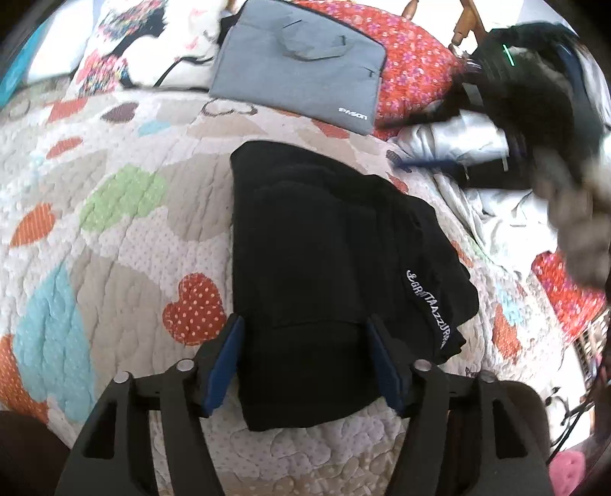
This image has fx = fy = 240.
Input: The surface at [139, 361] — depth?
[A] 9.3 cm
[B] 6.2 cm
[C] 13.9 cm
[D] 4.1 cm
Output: [A]
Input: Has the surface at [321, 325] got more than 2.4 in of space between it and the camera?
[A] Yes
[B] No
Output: [A]
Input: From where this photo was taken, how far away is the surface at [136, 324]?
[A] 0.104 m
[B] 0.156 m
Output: [A]
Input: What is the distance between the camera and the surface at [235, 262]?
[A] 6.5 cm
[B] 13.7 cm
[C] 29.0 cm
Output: [B]
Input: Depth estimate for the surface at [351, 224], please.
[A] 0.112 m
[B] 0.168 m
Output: [B]
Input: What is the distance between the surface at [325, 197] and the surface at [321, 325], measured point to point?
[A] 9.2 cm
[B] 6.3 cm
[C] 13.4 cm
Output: [A]
